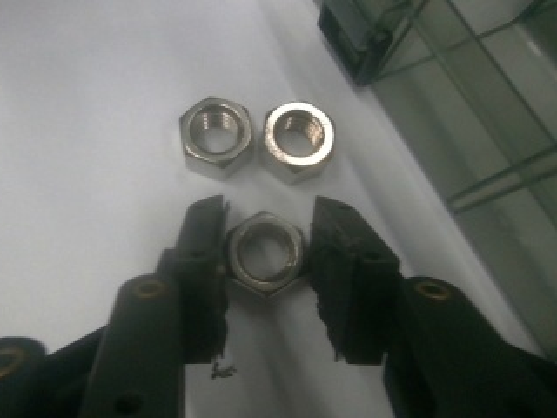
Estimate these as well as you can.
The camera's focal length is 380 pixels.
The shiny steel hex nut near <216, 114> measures 0.02 m across.
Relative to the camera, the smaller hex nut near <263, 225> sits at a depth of 0.09 m.
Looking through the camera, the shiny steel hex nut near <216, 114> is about 0.11 m away.
